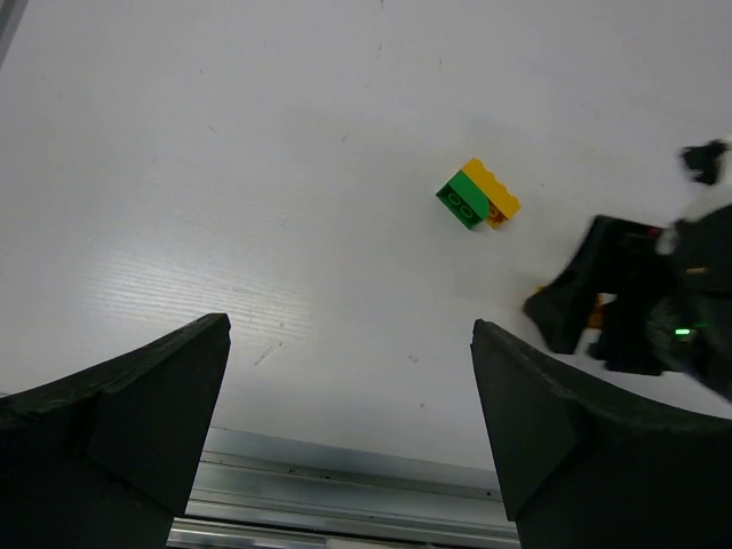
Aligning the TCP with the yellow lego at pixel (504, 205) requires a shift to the right.
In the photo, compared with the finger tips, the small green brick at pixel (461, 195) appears higher.
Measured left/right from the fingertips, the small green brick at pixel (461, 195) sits 8.8 centimetres to the right.
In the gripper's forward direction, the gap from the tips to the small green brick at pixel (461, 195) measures 22.8 centimetres.
